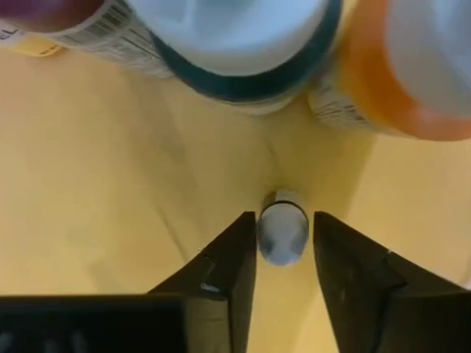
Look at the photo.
**Question:** What lateral offset do the fingertips have to make up to be aligned with the small bottle at x=283, y=227 (millimeters)? Positive means left.
**Answer:** +3

**Question:** I'd like the distance from the camera to the small bottle at x=283, y=227. [millimeters]
**Answer:** 100

